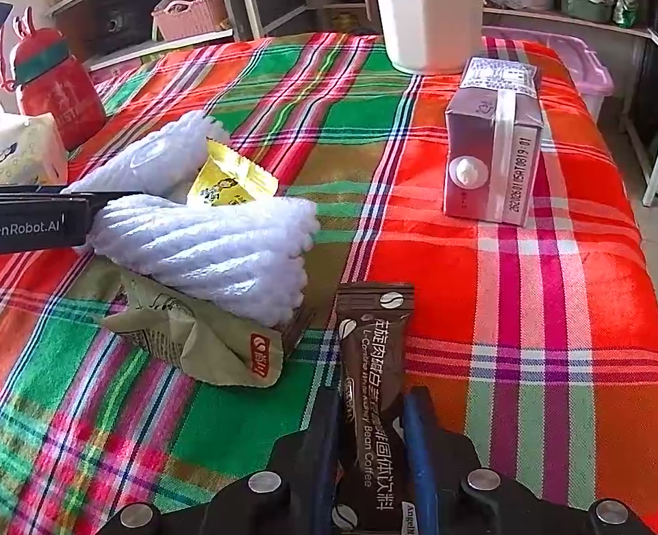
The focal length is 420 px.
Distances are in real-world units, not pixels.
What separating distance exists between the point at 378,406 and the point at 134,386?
0.320ft

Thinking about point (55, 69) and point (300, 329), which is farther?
point (55, 69)

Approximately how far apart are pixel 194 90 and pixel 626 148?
47.63 inches

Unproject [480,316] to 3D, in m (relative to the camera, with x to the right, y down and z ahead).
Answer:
(0.053, 0.017, 0.141)

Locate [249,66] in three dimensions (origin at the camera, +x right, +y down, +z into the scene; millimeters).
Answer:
(-78, -191, 366)

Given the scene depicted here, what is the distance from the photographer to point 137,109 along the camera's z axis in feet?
1.183

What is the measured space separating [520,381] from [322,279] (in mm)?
84

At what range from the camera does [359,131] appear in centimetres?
24.0

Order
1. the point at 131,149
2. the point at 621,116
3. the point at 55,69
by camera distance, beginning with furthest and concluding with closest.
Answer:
the point at 621,116 > the point at 55,69 > the point at 131,149

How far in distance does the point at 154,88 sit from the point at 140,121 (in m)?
0.080

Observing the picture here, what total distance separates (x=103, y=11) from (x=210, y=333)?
1.447 m

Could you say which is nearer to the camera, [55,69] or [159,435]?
[159,435]

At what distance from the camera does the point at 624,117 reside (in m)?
1.024

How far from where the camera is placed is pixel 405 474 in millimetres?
98

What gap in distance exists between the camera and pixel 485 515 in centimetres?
6.5

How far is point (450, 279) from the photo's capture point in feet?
0.504

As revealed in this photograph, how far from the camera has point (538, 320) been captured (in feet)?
0.446

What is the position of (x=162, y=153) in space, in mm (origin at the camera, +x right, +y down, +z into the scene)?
(-89, -61, 206)

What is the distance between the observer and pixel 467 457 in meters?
0.084

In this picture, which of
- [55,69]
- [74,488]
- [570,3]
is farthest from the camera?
[570,3]

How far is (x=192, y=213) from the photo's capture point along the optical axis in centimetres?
14.0

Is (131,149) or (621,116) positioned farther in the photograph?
(621,116)

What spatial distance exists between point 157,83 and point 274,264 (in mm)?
368
